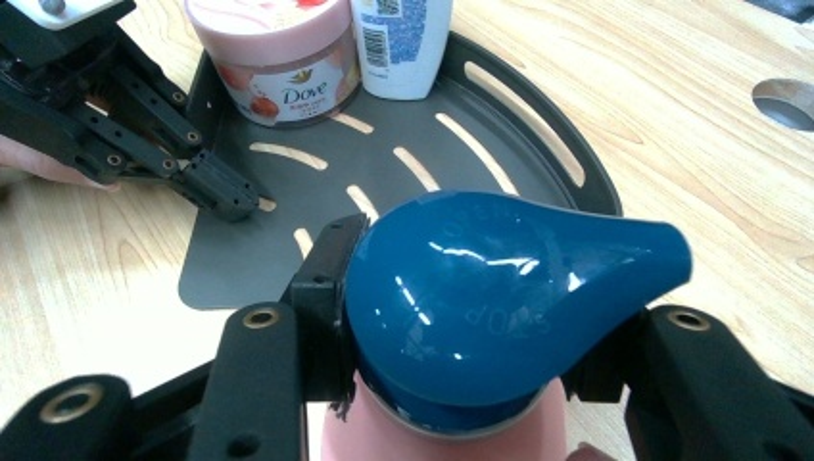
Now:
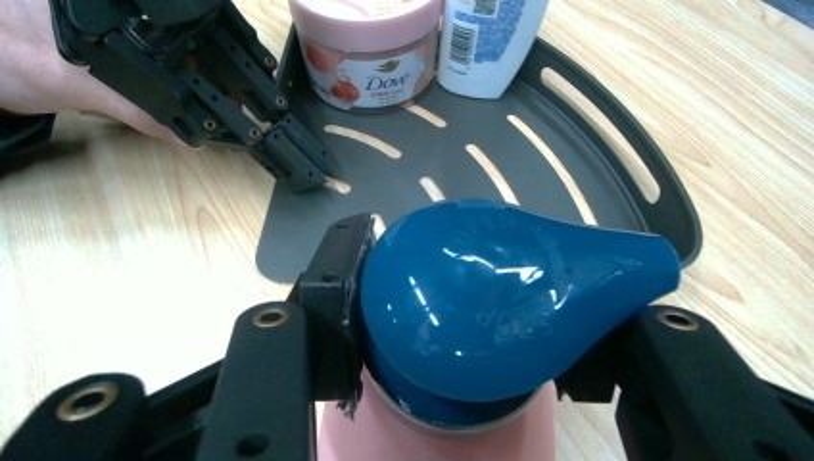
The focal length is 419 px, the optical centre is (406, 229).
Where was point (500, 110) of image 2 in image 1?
[427, 110]
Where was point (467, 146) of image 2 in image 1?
[395, 150]
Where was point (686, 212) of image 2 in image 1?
[608, 193]
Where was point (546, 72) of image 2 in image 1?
[469, 66]
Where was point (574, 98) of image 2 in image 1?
[501, 90]
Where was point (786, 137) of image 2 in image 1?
[717, 107]
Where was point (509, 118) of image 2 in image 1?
[438, 116]
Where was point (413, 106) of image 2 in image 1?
[339, 115]
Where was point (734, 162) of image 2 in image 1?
[667, 137]
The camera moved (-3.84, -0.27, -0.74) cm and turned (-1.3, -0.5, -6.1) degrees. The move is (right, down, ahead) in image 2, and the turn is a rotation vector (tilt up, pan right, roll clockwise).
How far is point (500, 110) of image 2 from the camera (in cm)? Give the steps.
In image 1: (427, 110)
Lens distortion: small
Without the rotation = (427, 110) rotated by (1.3, 0.5, 6.1) degrees = (444, 103)
Parallax in x = 444 - 500 = -56 px
Pixels from centre = 444 - 406 = 38 px
Depth = (focal length * move right - pixels from centre * move ahead) / parallax = (419 * (-3.84) - 38 * (-0.74)) / (-56) = (-1608.96 - (-28.12)) / (-56) = -1580.84 / (-56) = 28.2 cm
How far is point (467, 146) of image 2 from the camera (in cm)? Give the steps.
In image 1: (395, 150)
Lens distortion: small
Without the rotation = (395, 150) rotated by (1.3, 0.5, 6.1) degrees = (408, 140)
Parallax in x = 408 - 467 = -59 px
Pixels from centre = 408 - 406 = 2 px
Depth = (focal length * move right - pixels from centre * move ahead) / parallax = (419 * (-3.84) - 2 * (-0.74)) / (-59) = (-1608.96 - (-1.48)) / (-59) = -1607.48 / (-59) = 27.2 cm
